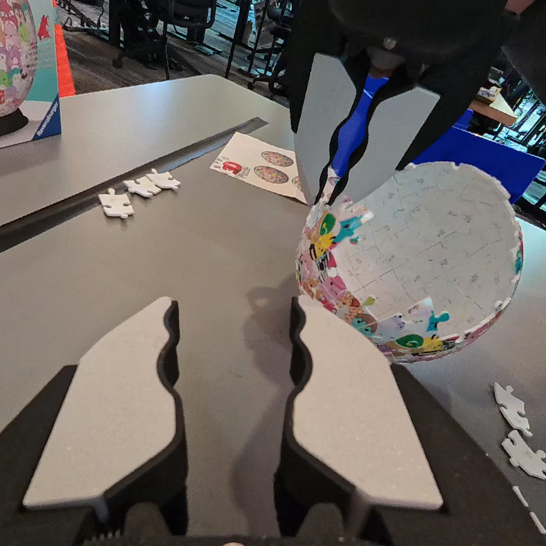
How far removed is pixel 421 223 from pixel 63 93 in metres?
1.893

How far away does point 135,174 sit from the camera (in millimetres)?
355

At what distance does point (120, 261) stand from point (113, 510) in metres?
0.222

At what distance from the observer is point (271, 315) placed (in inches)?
10.41

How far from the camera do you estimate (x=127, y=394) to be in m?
0.076

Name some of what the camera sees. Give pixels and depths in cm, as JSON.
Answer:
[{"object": "grey table", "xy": [49, 337], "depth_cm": 18.3}, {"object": "blue bin", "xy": [473, 154], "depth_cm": 53.4}, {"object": "leaflet", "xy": [254, 167], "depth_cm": 46.8}, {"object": "half-built puzzle ball", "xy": [420, 261], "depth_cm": 22.3}]

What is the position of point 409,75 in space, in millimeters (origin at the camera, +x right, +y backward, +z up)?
(63, -191, 92)

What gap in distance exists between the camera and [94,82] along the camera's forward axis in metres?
2.382

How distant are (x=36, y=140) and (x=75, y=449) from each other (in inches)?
14.75

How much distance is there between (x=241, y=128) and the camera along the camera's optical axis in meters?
0.567

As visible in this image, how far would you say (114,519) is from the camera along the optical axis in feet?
0.179

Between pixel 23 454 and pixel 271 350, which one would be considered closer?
pixel 23 454

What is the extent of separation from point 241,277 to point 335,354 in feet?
0.649

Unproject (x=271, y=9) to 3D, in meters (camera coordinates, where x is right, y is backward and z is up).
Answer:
(-0.066, -4.174, 2.716)

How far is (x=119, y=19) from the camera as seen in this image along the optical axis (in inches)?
118.58

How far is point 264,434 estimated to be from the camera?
18.5cm
